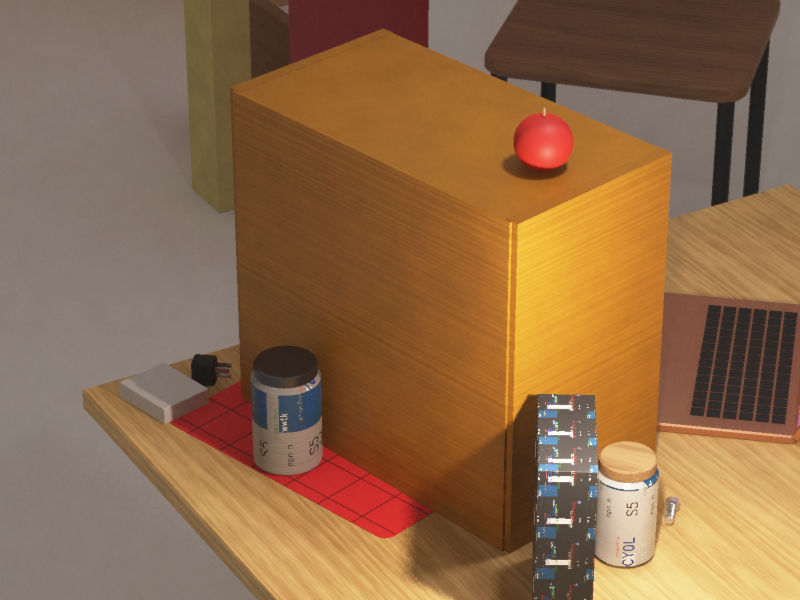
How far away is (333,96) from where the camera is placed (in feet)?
9.578

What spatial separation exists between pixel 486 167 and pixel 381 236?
14.3 cm

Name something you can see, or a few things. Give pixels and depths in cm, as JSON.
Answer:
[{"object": "bolt", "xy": [671, 509], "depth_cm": 291.1}]

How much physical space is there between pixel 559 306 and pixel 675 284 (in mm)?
649

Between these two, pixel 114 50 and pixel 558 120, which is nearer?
pixel 558 120

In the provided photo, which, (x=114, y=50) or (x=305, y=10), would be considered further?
(x=114, y=50)

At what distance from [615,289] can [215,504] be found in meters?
0.515

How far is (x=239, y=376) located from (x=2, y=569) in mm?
843

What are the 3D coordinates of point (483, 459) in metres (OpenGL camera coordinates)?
(0.090, -0.172, -2.828)

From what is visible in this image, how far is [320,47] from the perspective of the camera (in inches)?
169.80

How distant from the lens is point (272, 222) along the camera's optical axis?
296.3 centimetres

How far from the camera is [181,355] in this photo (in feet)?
14.419

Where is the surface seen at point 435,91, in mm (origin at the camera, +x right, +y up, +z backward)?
(40, 233, -2931)

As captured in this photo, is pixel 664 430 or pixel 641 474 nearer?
pixel 641 474

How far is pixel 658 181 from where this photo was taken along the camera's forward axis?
2.799 metres

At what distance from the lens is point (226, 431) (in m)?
3.072

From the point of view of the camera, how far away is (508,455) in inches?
110.21

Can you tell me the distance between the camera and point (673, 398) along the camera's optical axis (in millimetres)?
3114
